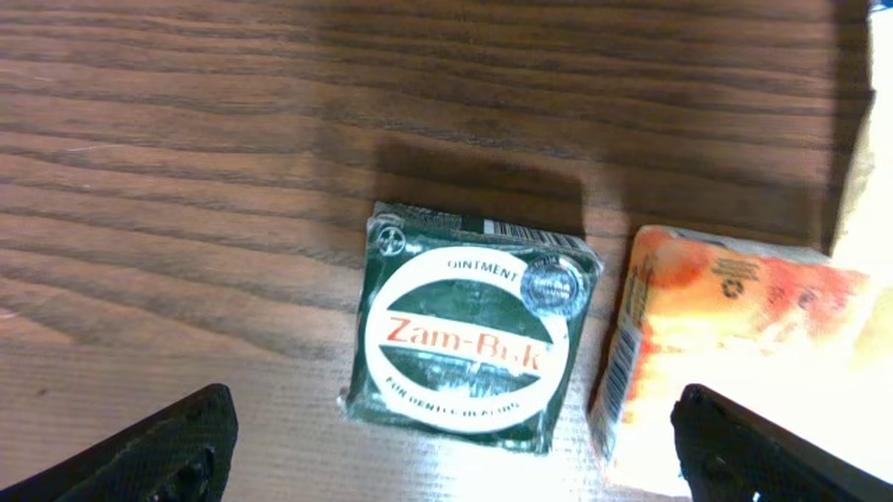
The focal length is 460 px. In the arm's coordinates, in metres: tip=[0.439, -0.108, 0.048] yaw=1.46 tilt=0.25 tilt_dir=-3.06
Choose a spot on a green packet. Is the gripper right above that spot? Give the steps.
Green packet: pixel (479, 285)
Spot straight below the gripper: (451, 354)
Offset right in the picture ≈ 0.007 m
Offset up in the picture ≈ 0.020 m
Picture right, in the arm's axes = (cos(yaw), sin(yaw)) = (cos(1.46), sin(1.46)) = (0.111, 0.994)
Picture up, in the arm's axes = (-sin(yaw), cos(yaw)) = (-0.994, 0.111)
Move = offset right × picture right + offset up × picture up = 0.007 × (0.111, 0.994) + 0.020 × (-0.994, 0.111) = (-0.019, 0.009) m
Target = tip + move = (0.439, -0.108) + (-0.019, 0.009) = (0.420, -0.099) m
Length of the move = √((-0.019)² + 0.009²) = 0.021 m
Lined up (within 0.02 m)? 0.021 ≥ 0.02, so no
